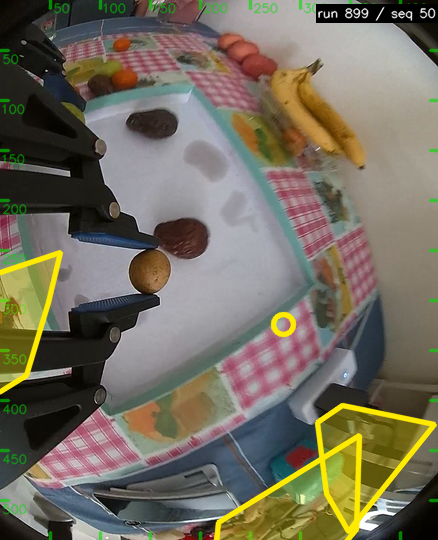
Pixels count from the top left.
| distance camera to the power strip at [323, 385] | 19.4 cm |
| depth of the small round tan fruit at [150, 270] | 11.0 cm |
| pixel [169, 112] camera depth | 16.5 cm |
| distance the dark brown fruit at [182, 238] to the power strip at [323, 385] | 23.3 cm |
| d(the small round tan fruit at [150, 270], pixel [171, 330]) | 7.6 cm |
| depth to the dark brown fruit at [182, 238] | 15.3 cm |
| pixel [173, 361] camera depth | 16.3 cm |
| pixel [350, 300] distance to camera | 26.5 cm |
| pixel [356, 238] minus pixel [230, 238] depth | 9.7 cm |
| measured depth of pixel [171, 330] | 16.7 cm |
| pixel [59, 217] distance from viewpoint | 14.8 cm |
